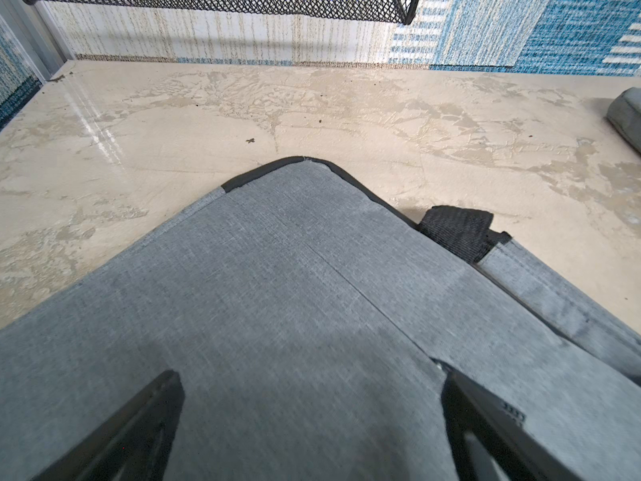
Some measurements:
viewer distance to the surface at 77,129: 26 cm
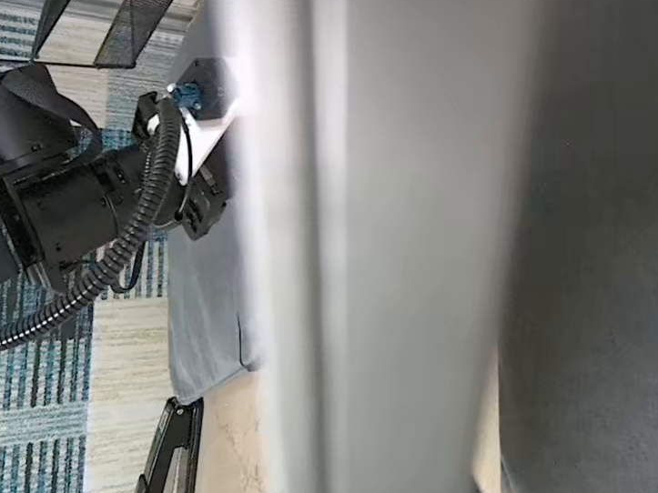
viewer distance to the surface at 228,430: 68 cm
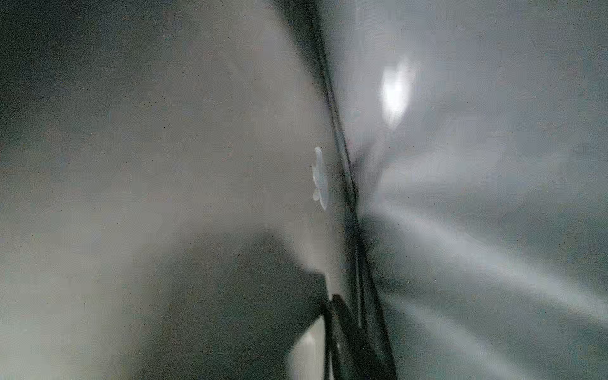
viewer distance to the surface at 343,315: 8 cm
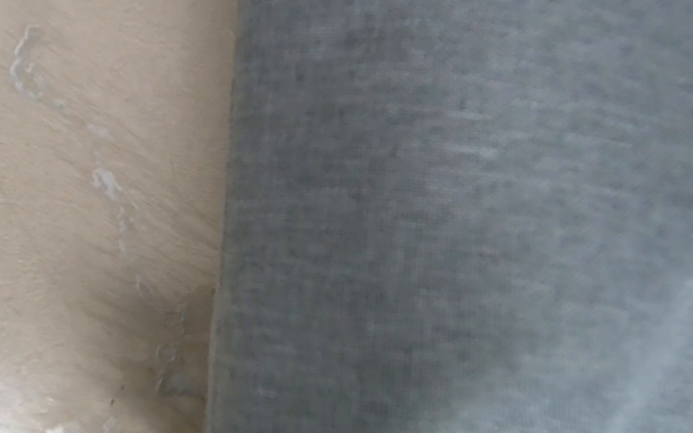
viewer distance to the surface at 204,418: 13 cm
